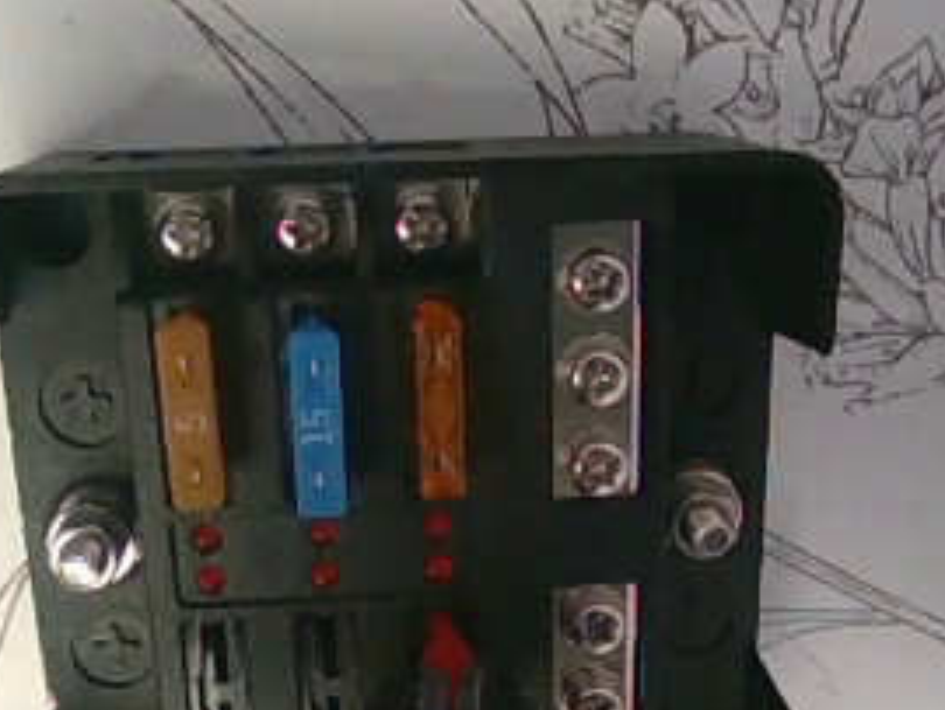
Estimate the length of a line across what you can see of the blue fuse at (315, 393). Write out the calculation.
Actual size ≈ 2.1 cm
Opposite edges: (310, 316), (323, 515)
Size in pixels = √((323 - 310)² + (515 - 316)²) = 199 px
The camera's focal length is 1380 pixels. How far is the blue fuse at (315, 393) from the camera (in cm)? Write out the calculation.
Depth = focal length · actual size / size in pixels = 1380 · 2.1 / 199 = 14.6 cm
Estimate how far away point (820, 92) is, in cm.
16.2
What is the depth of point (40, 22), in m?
0.15
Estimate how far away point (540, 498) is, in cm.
15.0
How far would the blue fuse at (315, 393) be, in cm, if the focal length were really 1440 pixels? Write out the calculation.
Depth = focal length · actual size / size in pixels = 1440 · 2.1 / 199 = 15.2 cm
